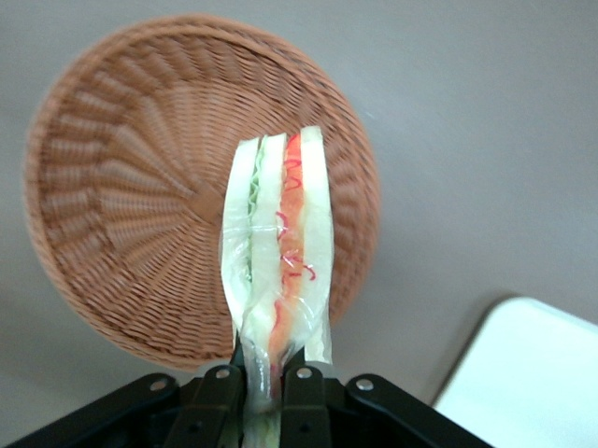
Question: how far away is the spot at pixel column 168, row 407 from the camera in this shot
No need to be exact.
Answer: It's roughly 11 centimetres from the lens.

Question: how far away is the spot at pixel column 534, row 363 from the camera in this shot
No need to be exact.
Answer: It's roughly 37 centimetres from the lens.

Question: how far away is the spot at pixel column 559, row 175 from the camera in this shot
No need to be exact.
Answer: It's roughly 33 centimetres from the lens.

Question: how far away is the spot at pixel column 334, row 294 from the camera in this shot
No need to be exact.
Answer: It's roughly 30 centimetres from the lens.

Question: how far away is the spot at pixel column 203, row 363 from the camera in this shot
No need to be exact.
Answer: It's roughly 32 centimetres from the lens.

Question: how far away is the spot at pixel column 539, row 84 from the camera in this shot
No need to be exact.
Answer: It's roughly 31 centimetres from the lens.

